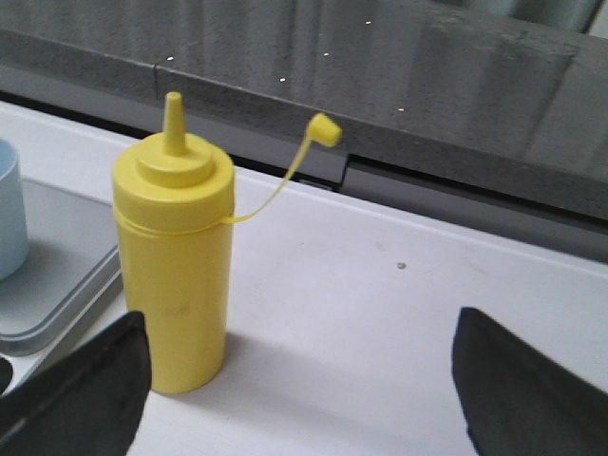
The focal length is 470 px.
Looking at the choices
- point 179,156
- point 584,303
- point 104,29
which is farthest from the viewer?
point 104,29

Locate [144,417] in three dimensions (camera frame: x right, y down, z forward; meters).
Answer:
(-0.098, 0.126, 0.298)

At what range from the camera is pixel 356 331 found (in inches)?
14.89

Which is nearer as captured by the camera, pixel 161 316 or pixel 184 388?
pixel 161 316

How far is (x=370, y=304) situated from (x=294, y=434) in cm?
13.4

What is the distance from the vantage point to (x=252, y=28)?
641mm

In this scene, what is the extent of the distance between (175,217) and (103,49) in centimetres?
38.4

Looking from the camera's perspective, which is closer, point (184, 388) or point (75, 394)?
point (75, 394)

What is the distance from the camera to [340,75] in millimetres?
553

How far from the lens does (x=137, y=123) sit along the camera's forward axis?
0.57 meters

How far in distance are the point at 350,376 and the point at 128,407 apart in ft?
0.87

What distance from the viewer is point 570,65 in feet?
2.35

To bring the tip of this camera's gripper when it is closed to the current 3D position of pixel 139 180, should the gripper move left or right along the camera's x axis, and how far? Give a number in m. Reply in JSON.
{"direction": "left", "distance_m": 0.078}

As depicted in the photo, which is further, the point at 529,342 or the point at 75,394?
the point at 529,342

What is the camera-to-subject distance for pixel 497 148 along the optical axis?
456 mm

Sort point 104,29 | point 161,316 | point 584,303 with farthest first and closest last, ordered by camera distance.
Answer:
point 104,29, point 584,303, point 161,316

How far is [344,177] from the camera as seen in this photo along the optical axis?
52.7 cm

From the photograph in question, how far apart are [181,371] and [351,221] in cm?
24.9

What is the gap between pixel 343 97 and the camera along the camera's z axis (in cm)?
50.5

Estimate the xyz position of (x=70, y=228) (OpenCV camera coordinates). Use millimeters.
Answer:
(-183, 9, 376)

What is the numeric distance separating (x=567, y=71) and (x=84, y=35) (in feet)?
2.13

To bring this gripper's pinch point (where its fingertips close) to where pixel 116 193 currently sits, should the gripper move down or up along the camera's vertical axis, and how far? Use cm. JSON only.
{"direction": "up", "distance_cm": 4.3}

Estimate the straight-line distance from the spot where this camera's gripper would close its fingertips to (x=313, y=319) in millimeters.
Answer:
270

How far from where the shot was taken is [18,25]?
0.53 meters

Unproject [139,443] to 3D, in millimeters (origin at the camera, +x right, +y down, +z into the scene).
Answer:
(-98, 137, 286)

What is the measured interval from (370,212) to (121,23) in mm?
382

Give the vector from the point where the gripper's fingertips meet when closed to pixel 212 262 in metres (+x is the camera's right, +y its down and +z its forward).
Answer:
(-0.049, -0.008, 0.127)
